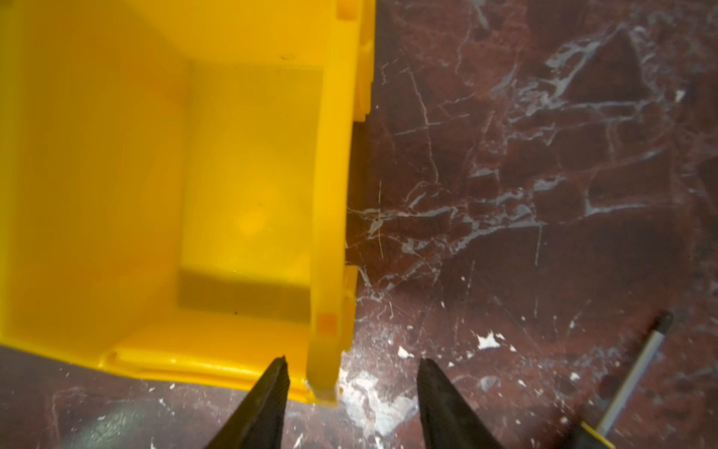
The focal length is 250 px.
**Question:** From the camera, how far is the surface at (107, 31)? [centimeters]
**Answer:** I'd say 10.7 cm.

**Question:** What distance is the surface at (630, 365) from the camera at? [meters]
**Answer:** The surface at (630, 365) sits about 0.144 m away.

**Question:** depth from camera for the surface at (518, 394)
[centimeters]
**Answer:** About 14.8 cm.

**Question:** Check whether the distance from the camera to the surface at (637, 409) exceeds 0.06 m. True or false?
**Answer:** True

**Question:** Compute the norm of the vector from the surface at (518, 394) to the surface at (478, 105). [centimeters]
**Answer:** 16.0 cm

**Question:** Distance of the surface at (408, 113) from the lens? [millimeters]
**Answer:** Roughly 150 mm.

